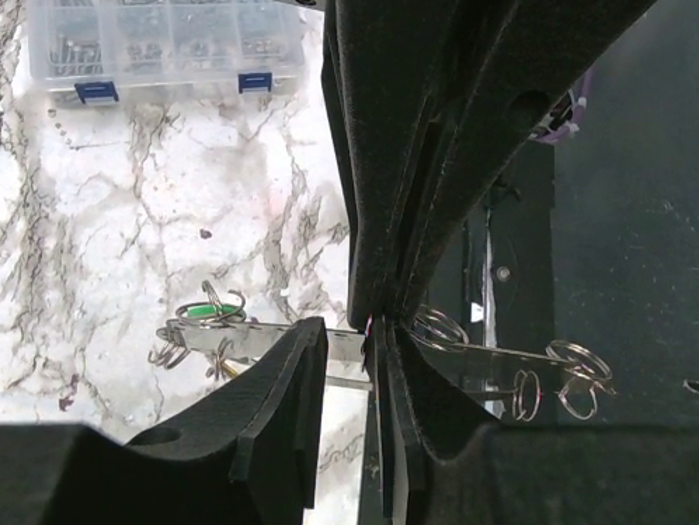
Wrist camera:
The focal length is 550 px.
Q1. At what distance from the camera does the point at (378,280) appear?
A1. It's 13.9 cm away.

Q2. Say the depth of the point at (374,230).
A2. Approximately 12.7 cm.

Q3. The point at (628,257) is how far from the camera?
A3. Maybe 49.2 cm.

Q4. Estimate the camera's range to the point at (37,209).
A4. Estimated at 41.8 cm.

